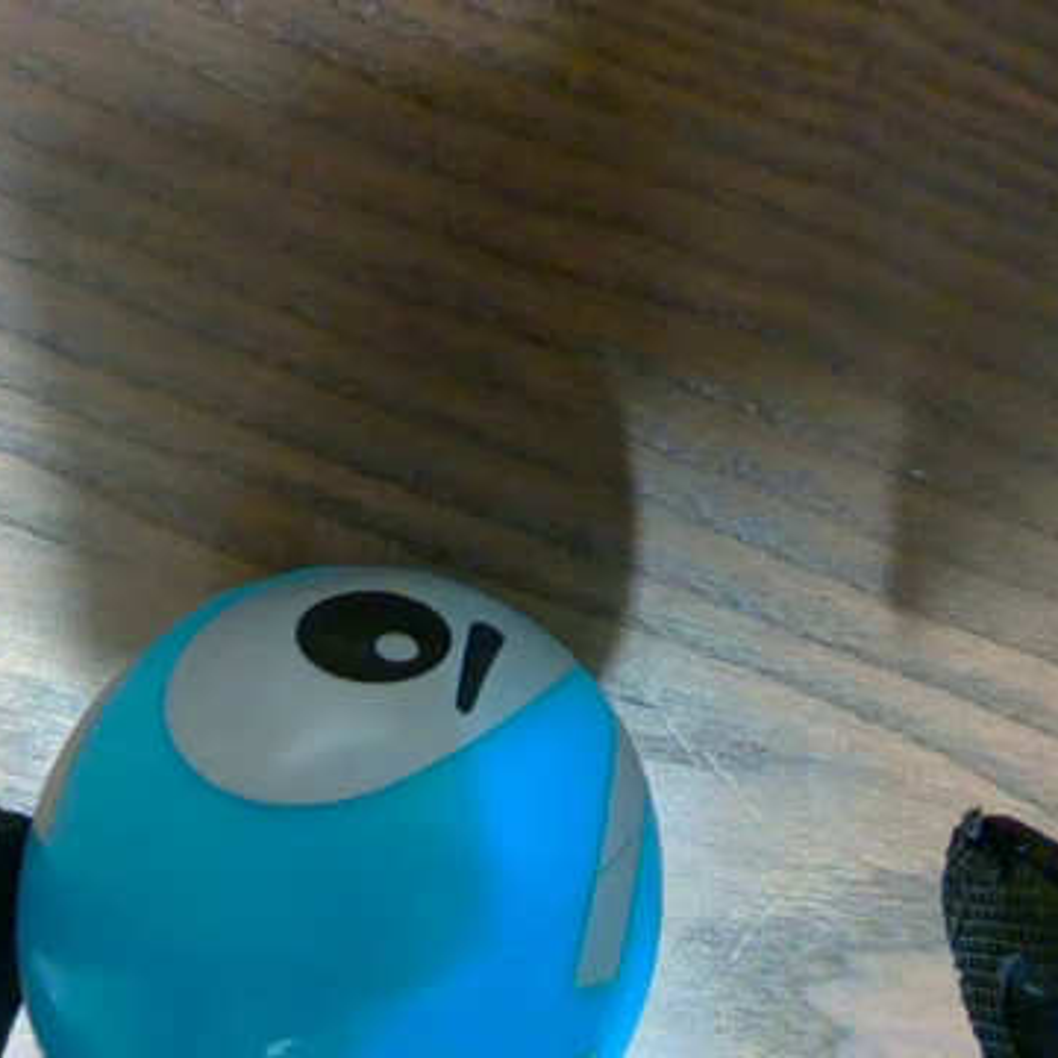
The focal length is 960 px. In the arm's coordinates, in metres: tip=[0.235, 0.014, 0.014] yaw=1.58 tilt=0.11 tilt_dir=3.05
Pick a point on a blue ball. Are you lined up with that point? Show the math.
Blue ball: pixel (345, 856)
Going straight down, the gripper lands at: (476, 718)
Offset right in the picture ≈ -0.010 m
Offset up in the picture ≈ 0.018 m, after correcting for the viewing angle (in raw pixels, the point is below the landing spot)
Picture right, in the arm's axes = (cos(yaw), sin(yaw)) = (cos(1.58), sin(1.58)) = (-0.009, 1.000)
Picture up, in the arm's axes = (-sin(yaw), cos(yaw)) = (-1.000, -0.009)
Move = offset right × picture right + offset up × picture up = -0.010 × (-0.009, 1.000) + 0.018 × (-1.000, -0.009) = (-0.018, -0.010) m
New position = tip + move = (0.235, 0.014) + (-0.018, -0.010) = (0.217, 0.004) m
Distance to move = √((-0.018)² + (-0.010)²) = 0.021 m
Lined up (within 0.02 m)? 0.021 ≥ 0.02, so no
